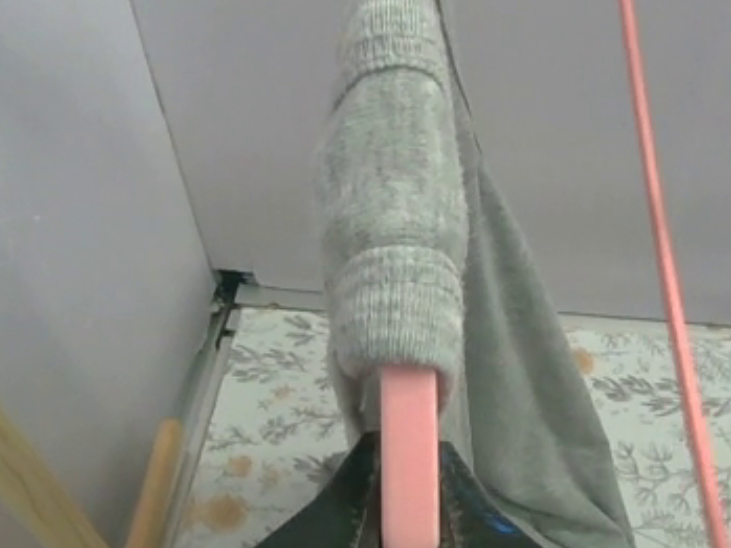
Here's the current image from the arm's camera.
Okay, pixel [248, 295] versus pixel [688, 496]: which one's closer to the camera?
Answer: pixel [688, 496]
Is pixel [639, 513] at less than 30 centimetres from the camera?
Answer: no
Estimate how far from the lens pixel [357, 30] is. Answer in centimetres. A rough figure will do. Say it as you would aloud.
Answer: twelve centimetres
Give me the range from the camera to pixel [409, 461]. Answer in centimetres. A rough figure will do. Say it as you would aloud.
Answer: ten centimetres
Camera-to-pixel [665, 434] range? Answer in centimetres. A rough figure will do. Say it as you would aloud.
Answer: sixty centimetres
